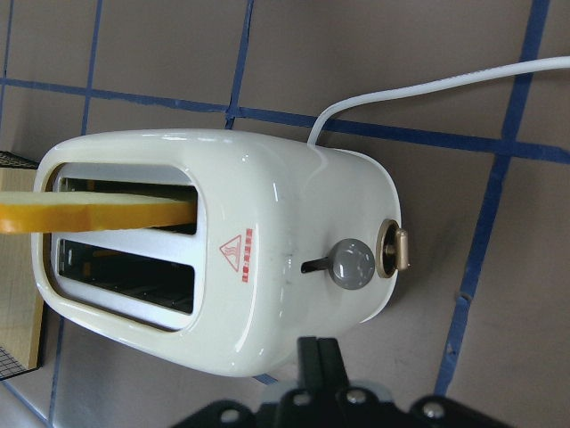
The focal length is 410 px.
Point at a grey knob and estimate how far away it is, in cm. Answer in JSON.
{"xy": [354, 265], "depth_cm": 19.2}
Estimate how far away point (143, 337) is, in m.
0.231
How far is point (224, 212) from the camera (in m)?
0.196
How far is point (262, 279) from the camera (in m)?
0.186
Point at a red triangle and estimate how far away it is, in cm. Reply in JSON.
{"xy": [233, 251], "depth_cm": 19.4}
